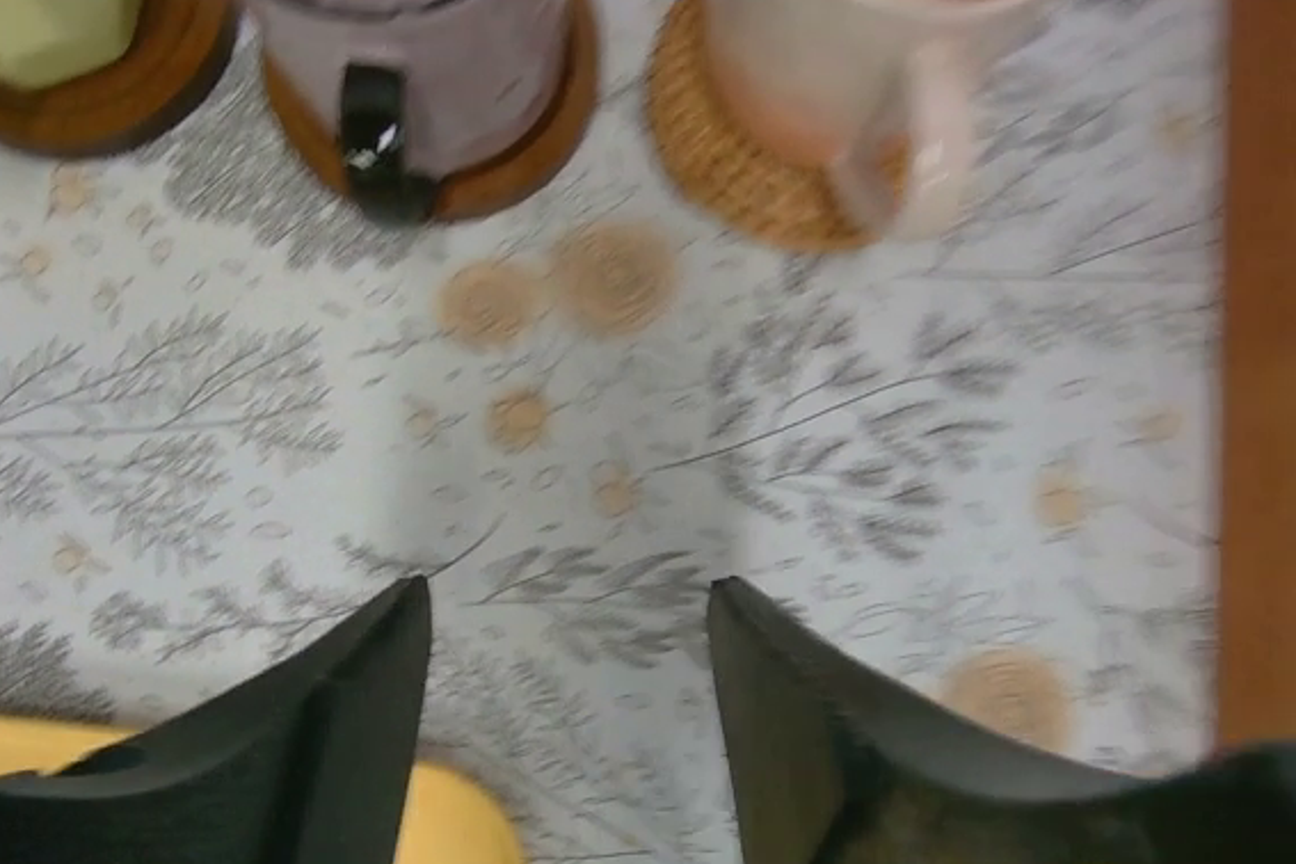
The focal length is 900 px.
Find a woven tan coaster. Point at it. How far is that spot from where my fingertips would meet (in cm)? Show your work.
Where the fingertips would meet: pixel (568, 600), depth ≈ 14.9 cm
Woven tan coaster: pixel (776, 202), depth ≈ 28.2 cm
Ahead = object depth − fingertip depth = 28.2 − 14.9 = 13.3 cm
Right of the fingertips ≈ 6.5 cm
Down from the fingertips ≈ -10.9 cm
Total distance = √(ahead² + right² + down²) = √(13.3² + 6.5² + (-10.9)²) = 18.4 cm
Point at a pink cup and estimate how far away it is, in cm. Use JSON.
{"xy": [419, 37], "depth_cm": 20.0}
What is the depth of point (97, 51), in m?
0.267
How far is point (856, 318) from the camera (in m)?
0.284
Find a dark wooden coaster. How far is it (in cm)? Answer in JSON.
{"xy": [526, 168], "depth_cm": 27.8}
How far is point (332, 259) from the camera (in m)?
0.286
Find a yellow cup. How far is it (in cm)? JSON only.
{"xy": [19, 8], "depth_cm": 23.4}
